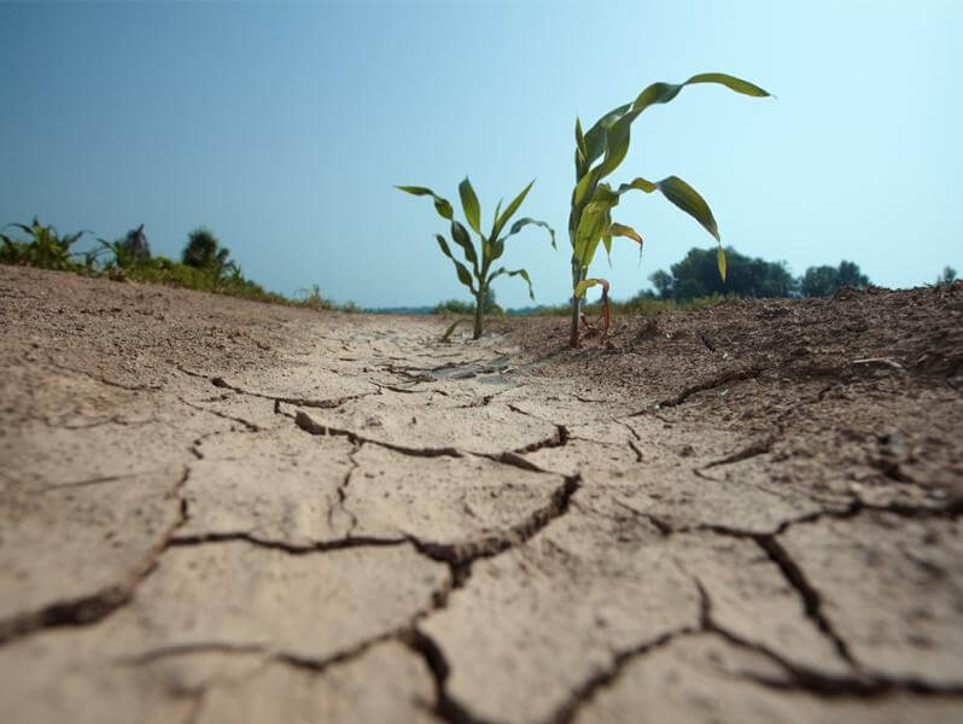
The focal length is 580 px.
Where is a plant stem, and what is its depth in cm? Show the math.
Location: (575, 305)
Edges: (573, 349), (576, 263)
Apparent size = sqrt((576 - 573)^2 + (349 - 263)^2) = 86 px
True size ≈ 13.6 cm
Depth = focal length * true size / apparent size = 580 * 13.6 / 86 = 91.7 cm
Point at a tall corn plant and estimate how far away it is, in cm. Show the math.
Location: (607, 198)
Edges: (571, 345), (704, 73)
Apparent size = sqrt((704 - 571)^2 + (345 - 73)^2) = 303 px
True size ≈ 44.3 cm
Depth = focal length * true size / apparent size = 580 * 44.3 / 303 = 84.8 cm
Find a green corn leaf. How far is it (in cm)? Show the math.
Location: (661, 97)
Edges: (606, 141), (734, 76)
Apparent size = sqrt((734 - 606)^2 + (141 - 76)^2) = 144 px
True size ≈ 19.6 cm
Depth = focal length * true size / apparent size = 580 * 19.6 / 144 = 78.9 cm
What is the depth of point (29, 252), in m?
1.236
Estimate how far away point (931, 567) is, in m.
0.340
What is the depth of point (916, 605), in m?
0.326
